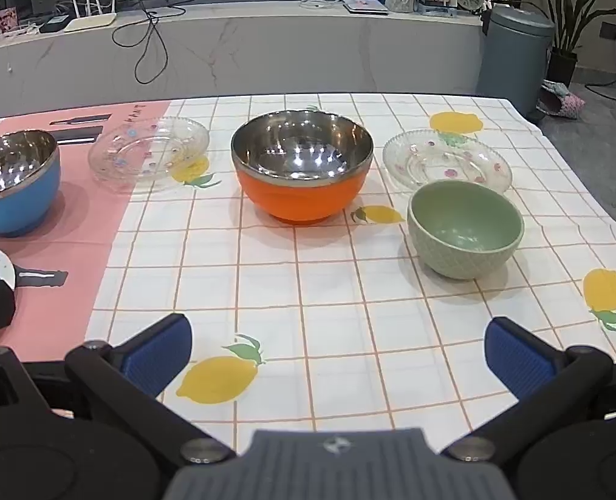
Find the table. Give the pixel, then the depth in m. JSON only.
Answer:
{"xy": [347, 318], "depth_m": 0.345}

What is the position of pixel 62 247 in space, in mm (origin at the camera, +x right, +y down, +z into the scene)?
(-236, 2, 394)

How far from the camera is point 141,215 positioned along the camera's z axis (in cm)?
43.2

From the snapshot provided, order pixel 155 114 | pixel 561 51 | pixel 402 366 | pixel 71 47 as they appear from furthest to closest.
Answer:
pixel 561 51
pixel 71 47
pixel 155 114
pixel 402 366

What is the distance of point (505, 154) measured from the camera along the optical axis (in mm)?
538

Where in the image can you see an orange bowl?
(303, 173)

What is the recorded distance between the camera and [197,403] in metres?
0.287

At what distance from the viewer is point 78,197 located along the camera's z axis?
0.451 metres

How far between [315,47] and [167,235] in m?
1.321

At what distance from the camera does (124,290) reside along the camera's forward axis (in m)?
0.358

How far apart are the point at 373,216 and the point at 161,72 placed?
4.444 feet

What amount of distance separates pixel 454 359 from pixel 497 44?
146.4 centimetres

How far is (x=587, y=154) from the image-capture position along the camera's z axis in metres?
1.365

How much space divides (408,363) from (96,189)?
369mm

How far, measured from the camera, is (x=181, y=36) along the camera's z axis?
143.2 centimetres

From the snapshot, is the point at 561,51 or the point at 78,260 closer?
the point at 78,260

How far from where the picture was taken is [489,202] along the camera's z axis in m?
0.382

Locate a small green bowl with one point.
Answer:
[464,236]

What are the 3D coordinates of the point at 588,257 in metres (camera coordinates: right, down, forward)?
(0.280, 0.013, 0.396)

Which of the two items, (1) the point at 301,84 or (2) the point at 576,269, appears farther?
(1) the point at 301,84
